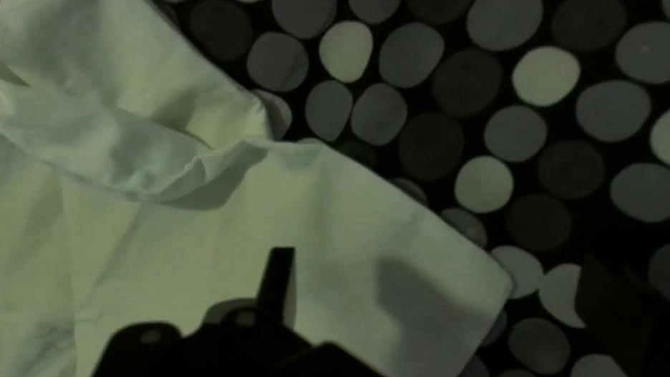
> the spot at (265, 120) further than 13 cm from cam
Yes
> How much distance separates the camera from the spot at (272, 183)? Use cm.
About 24.8 cm
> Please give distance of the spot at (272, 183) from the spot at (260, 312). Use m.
About 0.136 m
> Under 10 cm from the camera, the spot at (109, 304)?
No
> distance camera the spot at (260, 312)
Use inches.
About 4.6 in
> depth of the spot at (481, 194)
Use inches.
About 8.2 in
